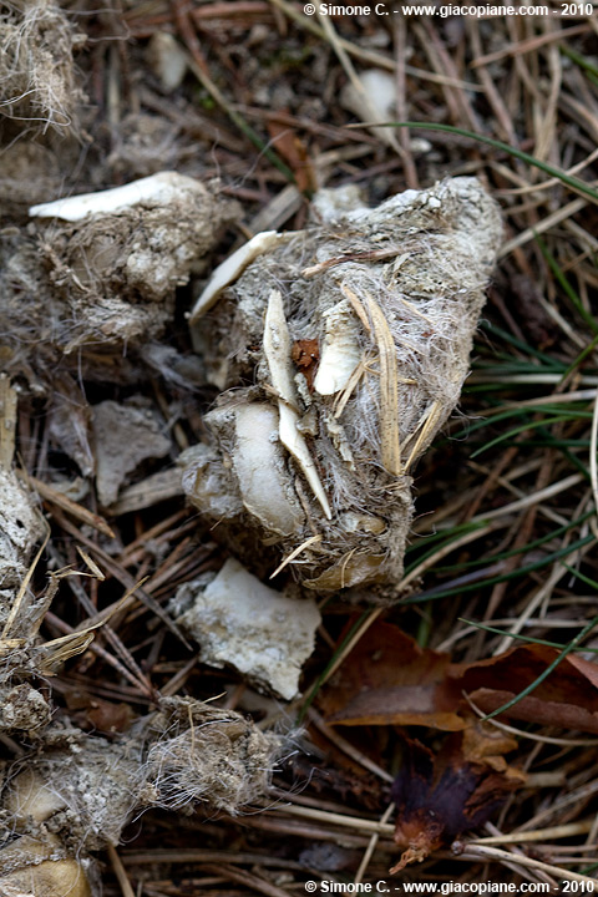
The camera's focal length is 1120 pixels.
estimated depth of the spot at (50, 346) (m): 0.17
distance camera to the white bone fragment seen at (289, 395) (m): 0.15
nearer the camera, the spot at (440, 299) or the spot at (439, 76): spot at (440, 299)
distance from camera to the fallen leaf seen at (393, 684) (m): 0.17
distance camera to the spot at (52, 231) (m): 0.16
